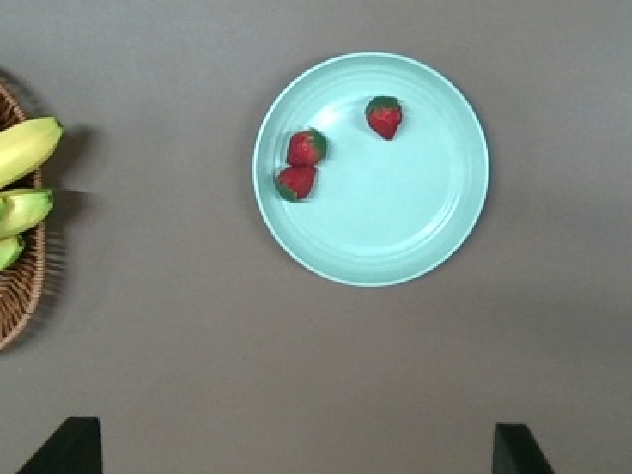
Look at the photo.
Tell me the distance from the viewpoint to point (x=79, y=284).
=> 624mm
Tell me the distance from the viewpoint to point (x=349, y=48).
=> 564mm
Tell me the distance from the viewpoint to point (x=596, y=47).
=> 547mm
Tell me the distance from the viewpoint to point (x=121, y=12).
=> 573mm
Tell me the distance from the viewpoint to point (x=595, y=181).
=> 568mm
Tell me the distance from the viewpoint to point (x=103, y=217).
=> 610mm
